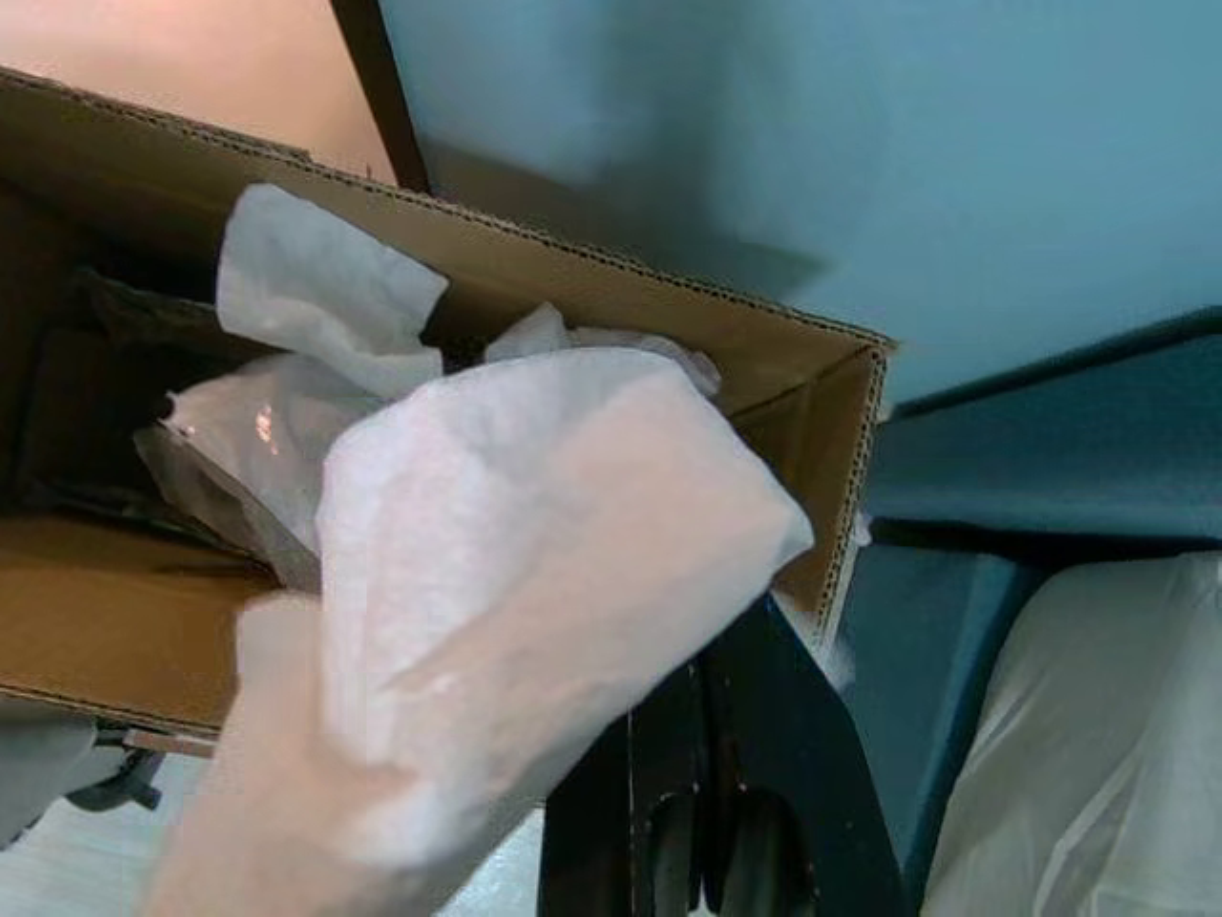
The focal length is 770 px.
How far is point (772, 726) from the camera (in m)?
0.068
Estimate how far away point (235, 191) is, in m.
0.343
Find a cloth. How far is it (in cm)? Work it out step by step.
Position in the image: (545, 526)
Endpoints: (320, 545), (553, 785)
Span in pixels = √((553 − 320)² + (785 − 545)²) = 334 px
Physical span ≈ 3.0 cm
Depth = focal length × physical span ÷ span in pixels = 770 × 3.0 ÷ 334 = 6.9 cm
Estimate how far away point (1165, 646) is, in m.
0.447
